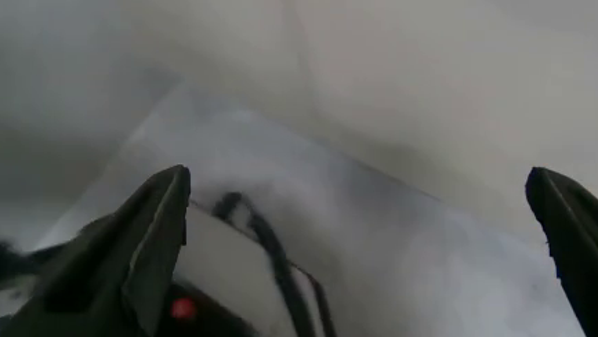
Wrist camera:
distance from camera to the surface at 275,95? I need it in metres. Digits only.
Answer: 0.617
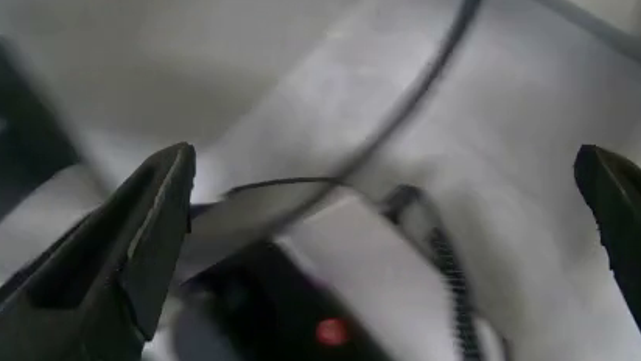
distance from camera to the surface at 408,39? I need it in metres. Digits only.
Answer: 0.811
